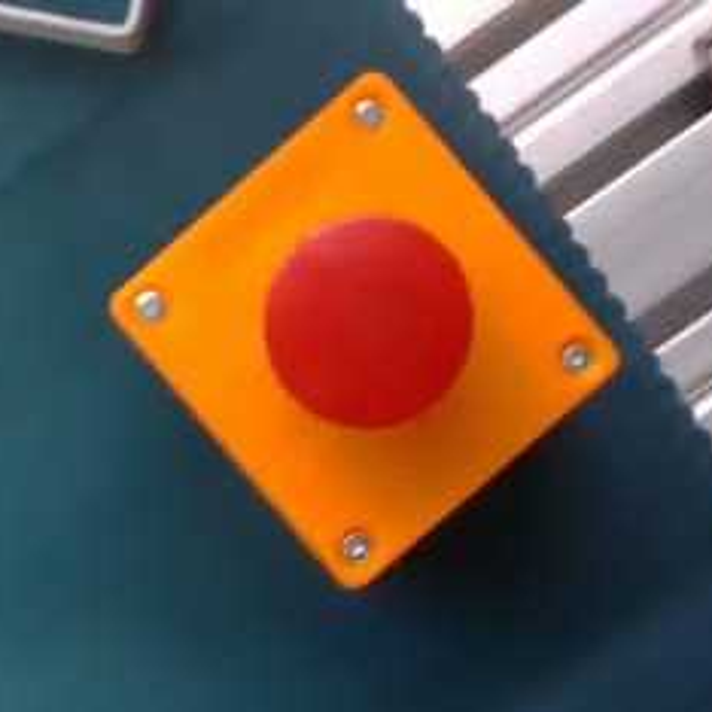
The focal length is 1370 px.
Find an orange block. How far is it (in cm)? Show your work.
Pixel: (369, 394)
Edges: (239, 186), (488, 477)
Span in the image = sqrt((488 - 239)^2 + (477 - 186)^2) = 383 px
True span ≈ 7.7 cm
Depth = focal length * true span / span in the image = 1370 * 7.7 / 383 = 27.5 cm
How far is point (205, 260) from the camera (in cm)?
27.5
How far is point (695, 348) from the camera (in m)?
0.338
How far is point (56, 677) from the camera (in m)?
0.343
